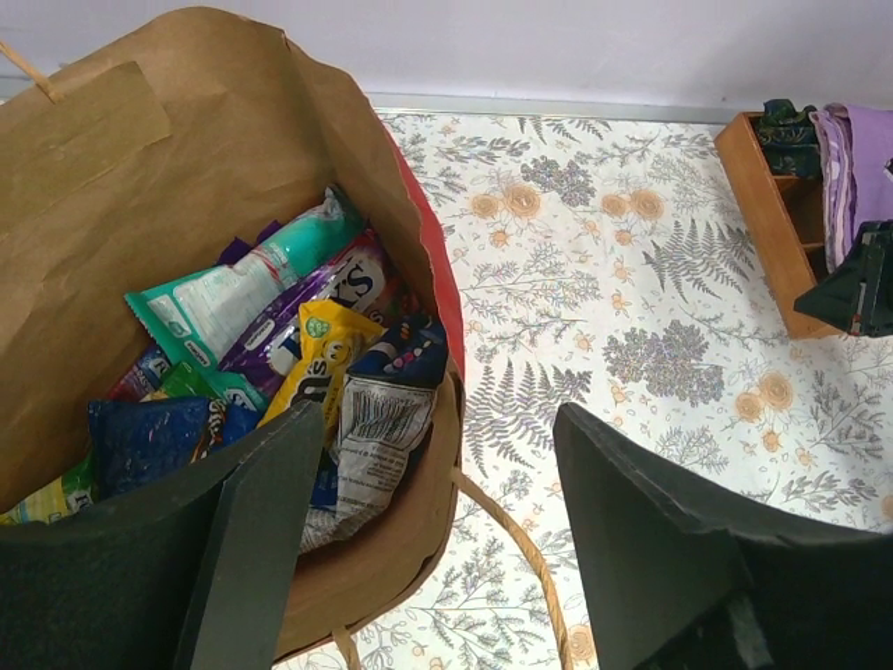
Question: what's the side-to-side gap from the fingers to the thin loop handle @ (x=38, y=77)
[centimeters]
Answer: Left: 17.6 centimeters.

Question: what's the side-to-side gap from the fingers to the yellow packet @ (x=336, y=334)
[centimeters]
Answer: Left: 6.5 centimeters.

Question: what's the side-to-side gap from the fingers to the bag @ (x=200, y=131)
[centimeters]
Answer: Left: 13.8 centimeters.

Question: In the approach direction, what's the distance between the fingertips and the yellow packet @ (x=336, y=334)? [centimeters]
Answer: Approx. 13.8 centimeters.

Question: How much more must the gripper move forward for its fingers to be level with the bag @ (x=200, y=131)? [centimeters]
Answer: Approx. 20.8 centimeters.

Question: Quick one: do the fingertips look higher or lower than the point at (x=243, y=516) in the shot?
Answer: Higher.

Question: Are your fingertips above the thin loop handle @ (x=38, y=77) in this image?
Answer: No.

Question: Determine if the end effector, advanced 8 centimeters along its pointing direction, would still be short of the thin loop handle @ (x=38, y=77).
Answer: Yes.

